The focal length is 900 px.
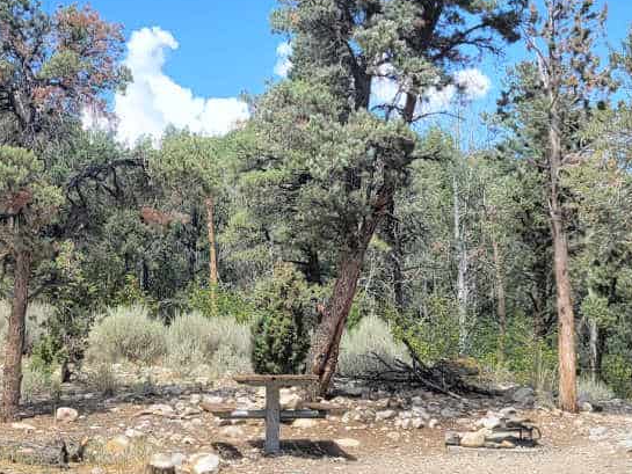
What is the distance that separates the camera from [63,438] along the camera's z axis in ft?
33.9

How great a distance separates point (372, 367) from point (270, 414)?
7073mm

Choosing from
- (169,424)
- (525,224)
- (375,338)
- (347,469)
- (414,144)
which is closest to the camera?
(347,469)

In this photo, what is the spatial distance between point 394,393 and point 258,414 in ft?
17.5

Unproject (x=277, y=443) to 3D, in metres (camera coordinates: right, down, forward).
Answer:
(-0.46, 2.50, 10.92)

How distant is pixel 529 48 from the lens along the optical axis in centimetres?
1678

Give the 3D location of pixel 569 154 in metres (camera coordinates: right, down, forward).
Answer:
(4.61, -1.49, 16.42)

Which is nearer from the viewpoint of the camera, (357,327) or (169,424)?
(169,424)

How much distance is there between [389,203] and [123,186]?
468 cm

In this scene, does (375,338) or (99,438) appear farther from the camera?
(375,338)

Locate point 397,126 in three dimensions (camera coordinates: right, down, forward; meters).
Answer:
(1.24, -1.67, 13.78)

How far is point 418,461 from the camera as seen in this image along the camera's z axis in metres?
10.9

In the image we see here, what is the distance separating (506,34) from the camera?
51.5 feet

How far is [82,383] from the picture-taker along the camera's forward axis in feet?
48.2

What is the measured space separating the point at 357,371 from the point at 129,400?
547 cm

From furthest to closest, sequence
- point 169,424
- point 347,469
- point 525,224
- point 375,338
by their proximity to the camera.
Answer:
point 525,224
point 375,338
point 169,424
point 347,469

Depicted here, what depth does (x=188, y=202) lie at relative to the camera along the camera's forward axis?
505 inches

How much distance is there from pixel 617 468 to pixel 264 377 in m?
4.23

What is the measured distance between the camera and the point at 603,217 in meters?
11.5

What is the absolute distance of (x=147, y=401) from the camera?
13.5m

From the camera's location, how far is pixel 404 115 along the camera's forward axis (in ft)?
48.5

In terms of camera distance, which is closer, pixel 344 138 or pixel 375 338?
pixel 344 138

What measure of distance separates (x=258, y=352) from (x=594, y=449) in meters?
5.72
